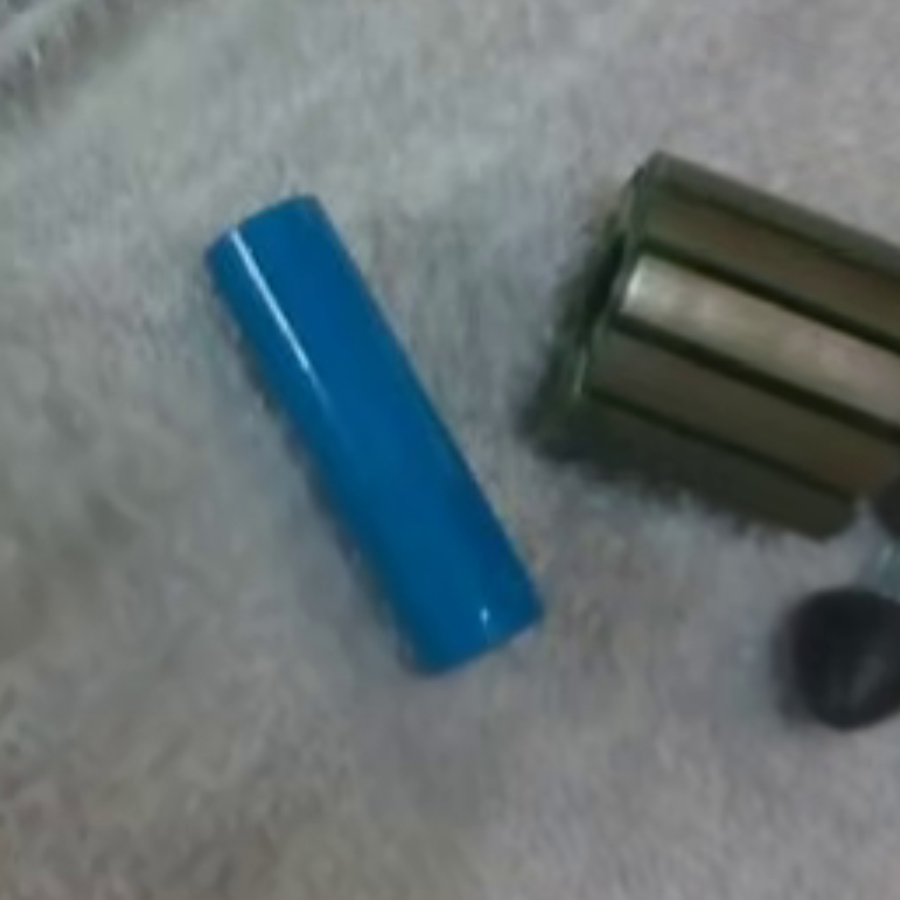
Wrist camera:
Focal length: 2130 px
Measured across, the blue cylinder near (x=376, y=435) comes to 1.8 centimeters.
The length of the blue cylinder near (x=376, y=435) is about 6.4 centimeters.
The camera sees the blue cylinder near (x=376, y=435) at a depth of 27.7 centimeters.
